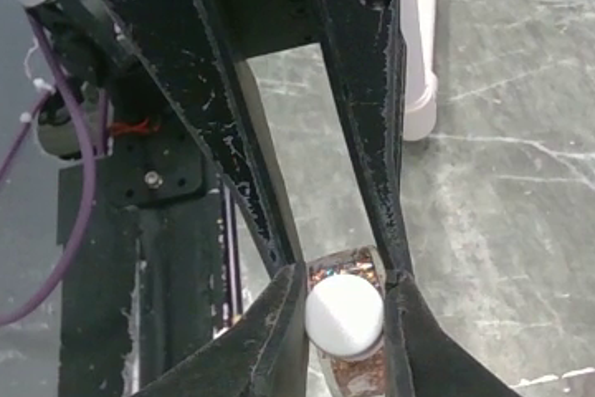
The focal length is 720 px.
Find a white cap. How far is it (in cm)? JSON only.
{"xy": [342, 301], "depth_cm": 13.5}
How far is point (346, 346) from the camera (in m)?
0.134
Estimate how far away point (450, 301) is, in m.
0.464
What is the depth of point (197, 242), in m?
0.509
